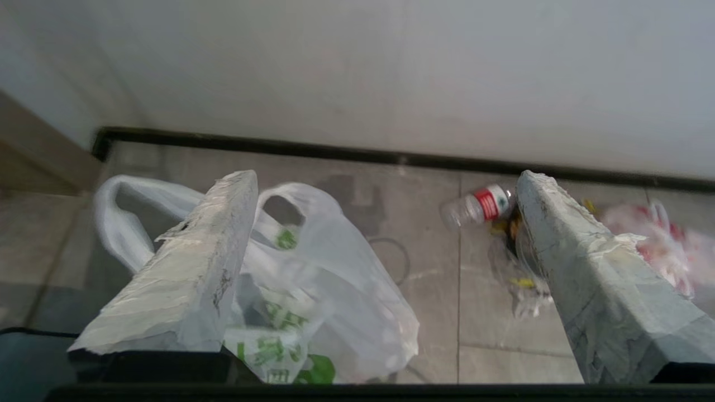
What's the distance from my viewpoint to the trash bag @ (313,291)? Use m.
around 0.449 m
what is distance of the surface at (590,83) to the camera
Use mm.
around 533 mm
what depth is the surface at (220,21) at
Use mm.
around 498 mm
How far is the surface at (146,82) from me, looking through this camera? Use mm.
around 640 mm
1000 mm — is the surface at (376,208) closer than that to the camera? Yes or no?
yes
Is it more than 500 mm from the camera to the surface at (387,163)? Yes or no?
yes
